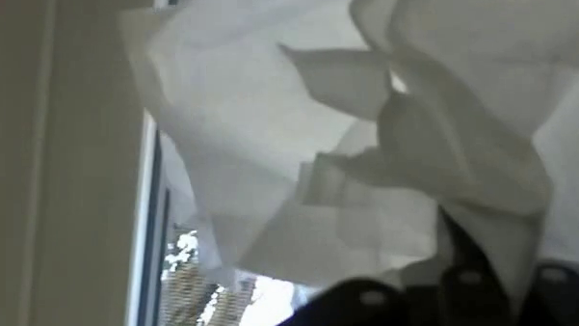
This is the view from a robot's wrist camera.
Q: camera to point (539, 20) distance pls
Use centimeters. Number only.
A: 14.2
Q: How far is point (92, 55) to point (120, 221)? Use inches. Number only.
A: 2.1
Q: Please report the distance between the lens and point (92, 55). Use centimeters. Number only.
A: 23.4
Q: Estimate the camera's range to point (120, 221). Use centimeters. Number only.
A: 23.4
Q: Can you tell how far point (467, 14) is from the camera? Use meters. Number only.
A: 0.145
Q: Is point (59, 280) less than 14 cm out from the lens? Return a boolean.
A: False
